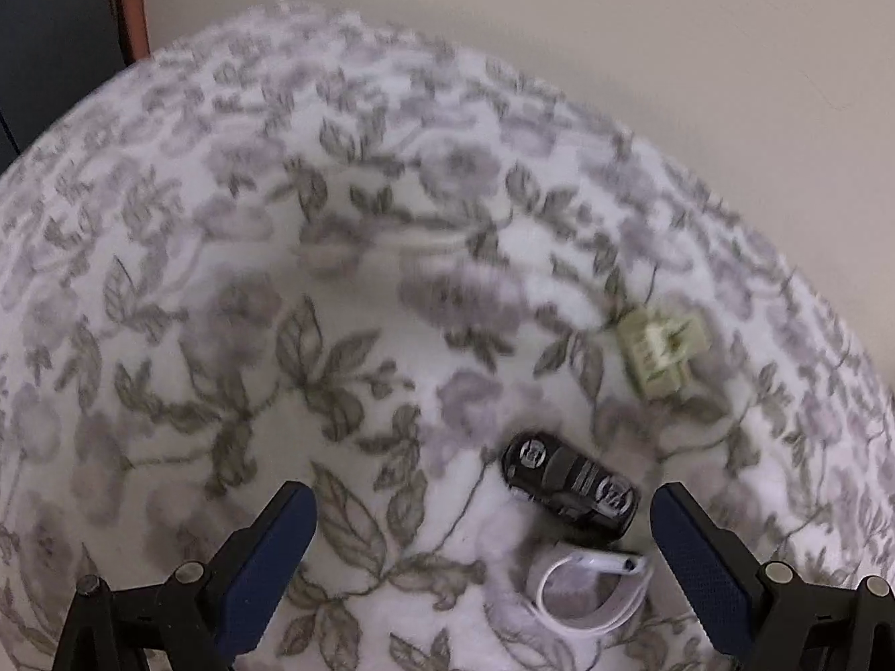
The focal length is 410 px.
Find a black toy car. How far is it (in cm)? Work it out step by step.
Position in the image: (596, 500)
Opposite edges: (552, 512), (586, 455)
Size in pixels = √((586 - 552)² + (512 - 455)²) = 66 px
Physical size ≈ 3.1 cm
Depth = focal length × physical size / size in pixels = 410 × 3.1 / 66 = 19.3 cm
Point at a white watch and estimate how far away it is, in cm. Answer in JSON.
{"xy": [633, 567], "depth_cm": 16.4}
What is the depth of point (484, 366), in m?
0.22
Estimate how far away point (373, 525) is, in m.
0.18
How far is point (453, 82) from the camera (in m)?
0.33
